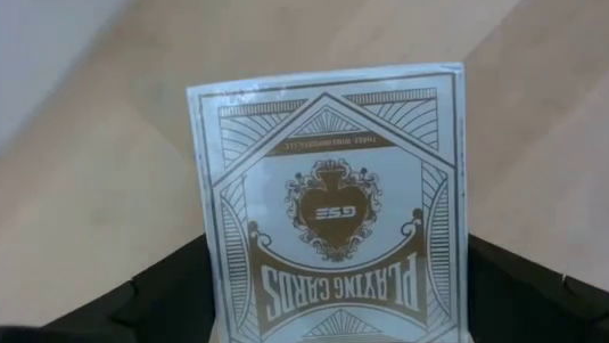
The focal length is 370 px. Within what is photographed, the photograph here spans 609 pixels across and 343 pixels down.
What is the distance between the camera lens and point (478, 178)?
16.2 cm

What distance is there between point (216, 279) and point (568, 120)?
6.39 inches

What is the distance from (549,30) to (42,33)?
0.704 ft

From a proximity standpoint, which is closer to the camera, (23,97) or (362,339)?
(362,339)

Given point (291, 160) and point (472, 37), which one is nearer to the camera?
point (291, 160)

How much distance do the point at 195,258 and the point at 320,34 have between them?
112 millimetres

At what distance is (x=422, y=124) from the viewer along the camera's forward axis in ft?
0.287

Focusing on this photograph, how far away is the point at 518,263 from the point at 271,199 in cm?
5.7

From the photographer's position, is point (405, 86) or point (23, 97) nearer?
point (405, 86)

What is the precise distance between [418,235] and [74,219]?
5.68 inches

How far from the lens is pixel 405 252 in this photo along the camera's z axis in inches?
3.59

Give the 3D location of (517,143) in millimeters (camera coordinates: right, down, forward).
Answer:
(93, -12, 162)

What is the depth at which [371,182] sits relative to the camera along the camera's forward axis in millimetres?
89

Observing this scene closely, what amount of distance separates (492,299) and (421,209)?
2.5 cm

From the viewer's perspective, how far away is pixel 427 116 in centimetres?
8.7

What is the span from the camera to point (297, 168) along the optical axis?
0.089 metres

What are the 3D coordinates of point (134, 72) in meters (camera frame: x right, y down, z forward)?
(-0.072, -0.042, 0.154)

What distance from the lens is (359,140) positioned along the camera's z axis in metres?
0.088

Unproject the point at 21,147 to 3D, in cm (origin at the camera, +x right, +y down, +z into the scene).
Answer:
(-12.2, -1.0, 15.4)

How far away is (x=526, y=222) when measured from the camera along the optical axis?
0.162 meters

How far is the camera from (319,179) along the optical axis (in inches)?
3.51
